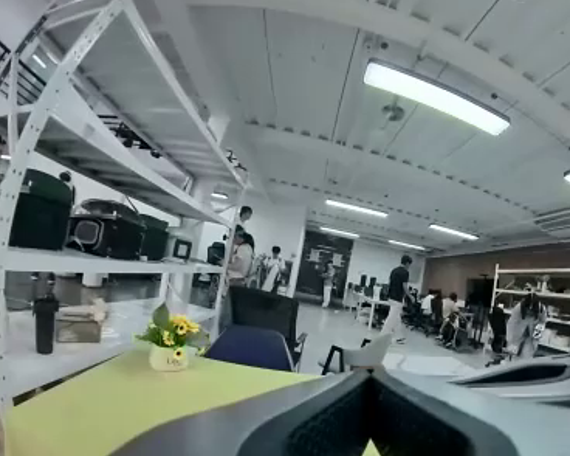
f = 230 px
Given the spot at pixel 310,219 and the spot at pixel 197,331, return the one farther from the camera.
The spot at pixel 310,219.

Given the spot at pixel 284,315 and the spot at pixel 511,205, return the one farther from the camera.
The spot at pixel 511,205.

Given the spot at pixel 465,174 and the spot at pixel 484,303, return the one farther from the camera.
The spot at pixel 484,303.

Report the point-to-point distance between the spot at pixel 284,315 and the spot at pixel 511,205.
About 3.97 meters.

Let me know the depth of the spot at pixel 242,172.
About 2.42 meters.

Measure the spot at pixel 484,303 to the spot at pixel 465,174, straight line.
About 2.79 meters.

